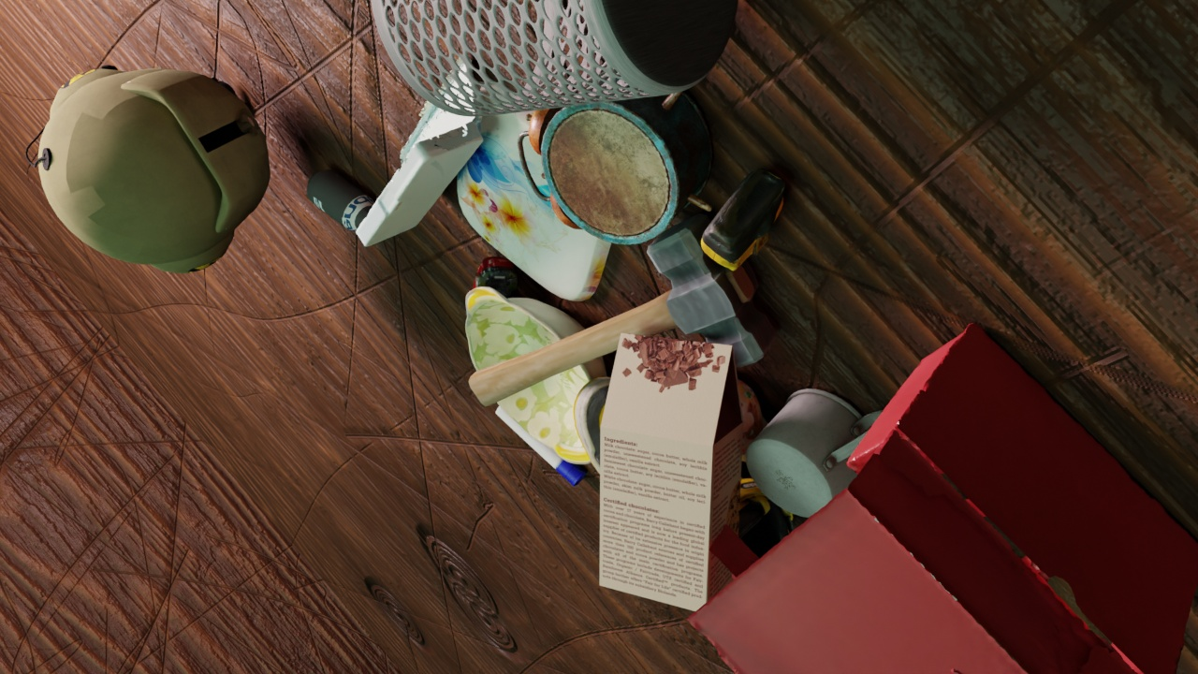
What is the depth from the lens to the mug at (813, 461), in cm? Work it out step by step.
Edge pixels: (829, 392), (783, 511)
Physical size across the line of sight ≈ 10.1 cm
Size in pixels = √((829 - 783)² + (511 - 392)²) = 128 px
Focal length ≈ 860 px
Depth = focal length · physical size / size in pixels = 860 · 10.1 / 128 = 67.9 cm
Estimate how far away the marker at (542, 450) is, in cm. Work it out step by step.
Edge pixels: (495, 412), (585, 476)
Physical size across the line of sight ≈ 13.5 cm
Size in pixels = √((585 - 495)² + (476 - 412)²) = 110 px
Depth = focal length · physical size / size in pixels = 860 · 13.5 / 110 = 105.5 cm
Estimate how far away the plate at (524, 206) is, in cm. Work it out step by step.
Edge pixels: (481, 121), (593, 295)
Physical size across the line of sight ≈ 19.3 cm
Size in pixels = √((593 - 481)² + (295 - 121)²) = 207 px
Depth = focal length · physical size / size in pixels = 860 · 19.3 / 207 = 80.2 cm
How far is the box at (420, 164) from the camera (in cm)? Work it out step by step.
Edge pixels: (445, 107), (367, 245)
Physical size across the line of sight ≈ 14.9 cm
Size in pixels = √((445 - 367)² + (245 - 107)²) = 159 px
Depth = focal length · physical size / size in pixels = 860 · 14.9 / 159 = 80.6 cm
